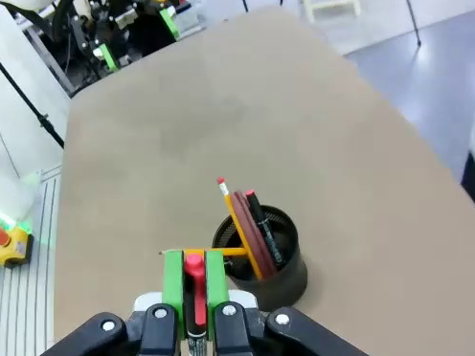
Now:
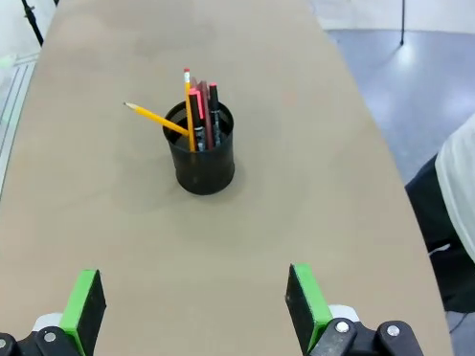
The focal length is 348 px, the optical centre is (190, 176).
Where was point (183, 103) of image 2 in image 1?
[229, 219]
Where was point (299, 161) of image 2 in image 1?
[375, 239]
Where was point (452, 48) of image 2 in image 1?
[467, 31]
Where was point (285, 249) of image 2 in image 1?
[382, 349]
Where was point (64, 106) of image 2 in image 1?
[99, 230]
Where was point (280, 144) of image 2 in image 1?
[349, 225]
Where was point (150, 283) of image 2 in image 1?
out of view
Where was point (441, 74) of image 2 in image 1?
[466, 62]
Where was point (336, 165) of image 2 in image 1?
[416, 231]
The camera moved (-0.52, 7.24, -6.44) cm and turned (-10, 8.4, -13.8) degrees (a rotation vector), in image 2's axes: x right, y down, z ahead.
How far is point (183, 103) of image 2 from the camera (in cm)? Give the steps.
Match in image 1: (229, 219)
Lens distortion: small
Without the rotation = (229, 219) rotated by (10, -8.4, 13.8) degrees = (174, 160)
Disparity in y = 160 - 103 = 57 px
Pixels from centre = 160 - 176 = -16 px
Depth = (focal length * move down - pixels from centre * move ahead) / disparity = (348 * 7.24 - (-16) * (-6.44)) / 57 = (2519.52 - 103.04) / 57 = 2416.48 / 57 = 42.4 cm
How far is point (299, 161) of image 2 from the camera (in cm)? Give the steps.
Match in image 1: (375, 239)
Lens distortion: too large to triangulate
Depth by eye ~ 46.9 cm
